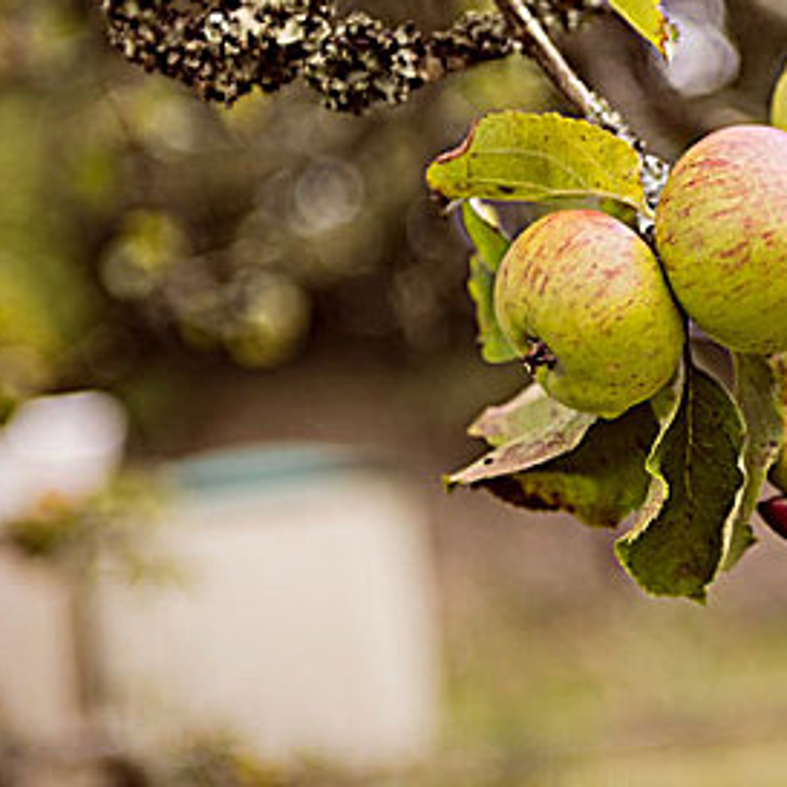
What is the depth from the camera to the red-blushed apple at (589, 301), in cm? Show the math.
Edge pixels: (530, 224), (652, 398)
True size across the line of sight: about 8.4 cm
Size in the image = sqrt((652 - 530)^2 + (398 - 224)^2) = 213 px
Focal length: about 1340 px
Depth = focal length * true size / size in the image = 1340 * 8.4 / 213 = 52.8 cm
